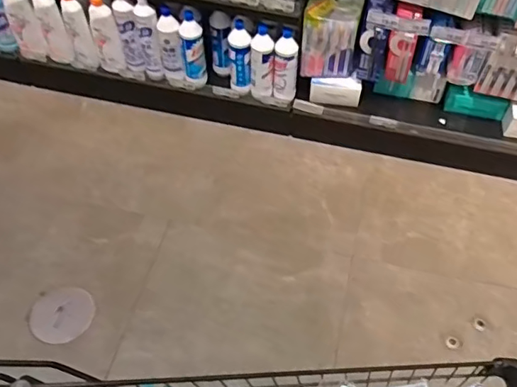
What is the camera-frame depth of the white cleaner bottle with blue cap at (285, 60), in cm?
153.1
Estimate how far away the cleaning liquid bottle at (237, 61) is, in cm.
151.5
